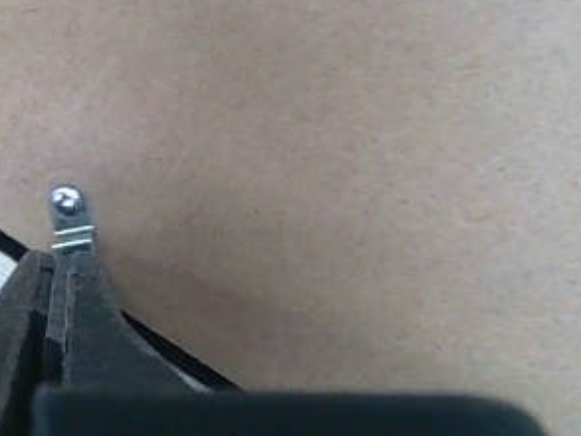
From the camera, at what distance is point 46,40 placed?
14.2cm

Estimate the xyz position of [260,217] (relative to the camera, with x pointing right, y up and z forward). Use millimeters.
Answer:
(-6, 0, 146)

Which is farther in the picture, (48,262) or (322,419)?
(48,262)

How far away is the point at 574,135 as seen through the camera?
0.447ft

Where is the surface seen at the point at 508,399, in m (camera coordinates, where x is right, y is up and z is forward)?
(0.033, -0.028, 0.148)

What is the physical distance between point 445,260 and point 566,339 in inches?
0.83

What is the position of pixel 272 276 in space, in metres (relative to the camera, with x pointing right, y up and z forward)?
(-0.004, -0.010, 0.148)

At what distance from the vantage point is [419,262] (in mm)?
144

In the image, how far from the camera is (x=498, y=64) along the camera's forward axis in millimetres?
135

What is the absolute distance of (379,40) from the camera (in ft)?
0.45

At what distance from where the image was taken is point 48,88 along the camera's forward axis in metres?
0.14

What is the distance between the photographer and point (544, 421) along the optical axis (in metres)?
0.15

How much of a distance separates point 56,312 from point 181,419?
79 millimetres

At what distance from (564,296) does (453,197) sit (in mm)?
22

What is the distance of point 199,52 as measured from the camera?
13.9 centimetres

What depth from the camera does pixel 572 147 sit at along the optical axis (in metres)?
0.14

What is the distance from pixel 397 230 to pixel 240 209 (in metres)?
0.03

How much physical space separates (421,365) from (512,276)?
21 millimetres

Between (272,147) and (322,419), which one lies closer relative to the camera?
(322,419)

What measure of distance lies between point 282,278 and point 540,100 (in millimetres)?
48
